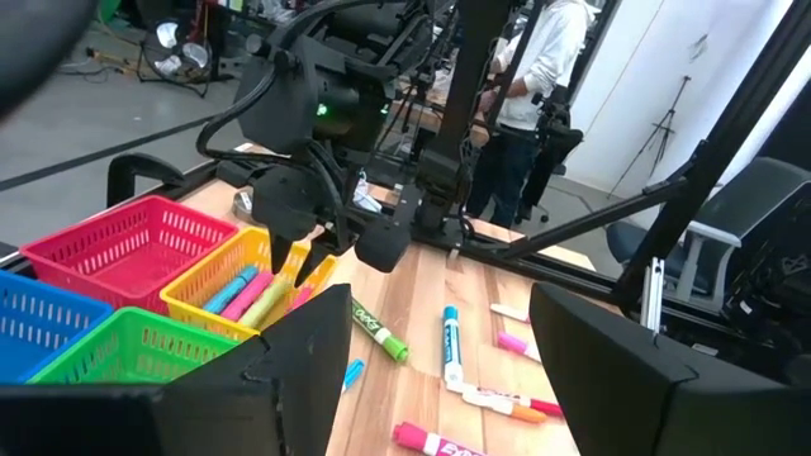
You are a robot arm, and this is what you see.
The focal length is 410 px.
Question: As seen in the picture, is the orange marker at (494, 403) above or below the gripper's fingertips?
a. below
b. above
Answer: a

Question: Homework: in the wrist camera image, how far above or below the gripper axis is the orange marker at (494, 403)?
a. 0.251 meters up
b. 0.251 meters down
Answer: b

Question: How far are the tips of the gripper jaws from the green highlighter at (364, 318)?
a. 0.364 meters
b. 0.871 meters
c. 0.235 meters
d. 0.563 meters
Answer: a

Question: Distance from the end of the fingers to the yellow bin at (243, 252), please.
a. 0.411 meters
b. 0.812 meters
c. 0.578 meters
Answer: a

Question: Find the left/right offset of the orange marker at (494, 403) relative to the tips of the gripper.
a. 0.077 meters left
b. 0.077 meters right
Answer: b

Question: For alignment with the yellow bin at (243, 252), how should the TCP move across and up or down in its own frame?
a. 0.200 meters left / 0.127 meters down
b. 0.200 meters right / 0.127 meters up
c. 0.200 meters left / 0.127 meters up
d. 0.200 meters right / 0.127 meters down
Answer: a

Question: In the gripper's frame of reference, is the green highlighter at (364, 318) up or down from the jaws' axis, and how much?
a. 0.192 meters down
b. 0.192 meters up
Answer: a

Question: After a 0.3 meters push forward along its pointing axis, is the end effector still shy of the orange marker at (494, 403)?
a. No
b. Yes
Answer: a

